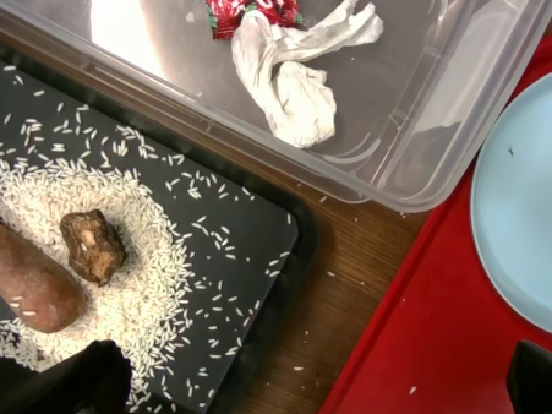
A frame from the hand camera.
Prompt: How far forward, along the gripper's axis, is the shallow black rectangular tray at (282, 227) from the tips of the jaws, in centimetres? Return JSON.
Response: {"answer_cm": 16.1}

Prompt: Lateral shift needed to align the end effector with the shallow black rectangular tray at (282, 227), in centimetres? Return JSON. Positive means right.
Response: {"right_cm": -2.3}

